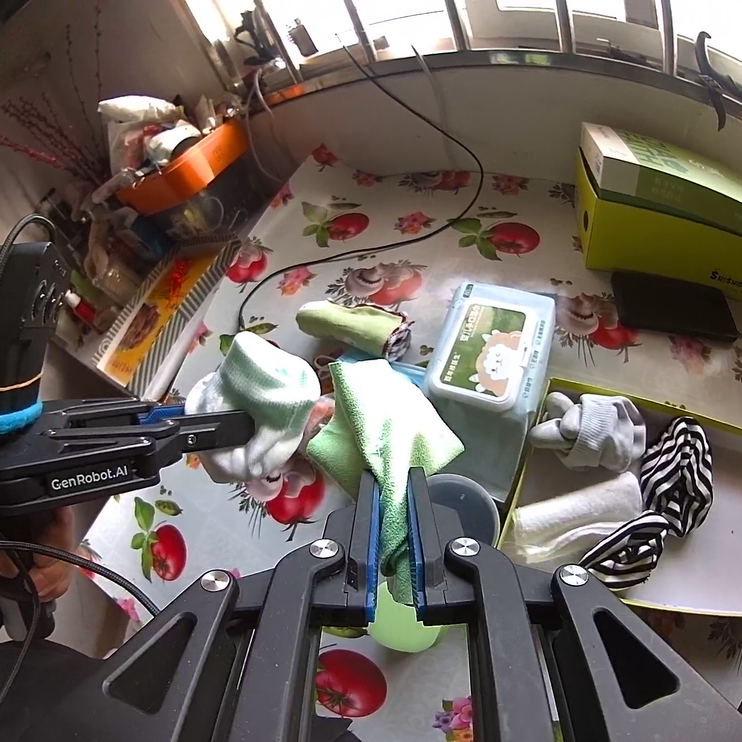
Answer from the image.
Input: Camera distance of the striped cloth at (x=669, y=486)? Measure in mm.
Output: 193 mm
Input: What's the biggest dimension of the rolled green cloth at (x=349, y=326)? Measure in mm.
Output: 117 mm
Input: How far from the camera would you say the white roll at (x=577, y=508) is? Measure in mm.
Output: 211 mm
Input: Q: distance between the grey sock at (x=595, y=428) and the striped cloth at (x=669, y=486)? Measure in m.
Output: 0.083 m
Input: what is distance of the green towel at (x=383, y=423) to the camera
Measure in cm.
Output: 12.2 cm
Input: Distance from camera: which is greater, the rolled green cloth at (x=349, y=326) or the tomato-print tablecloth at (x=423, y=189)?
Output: the tomato-print tablecloth
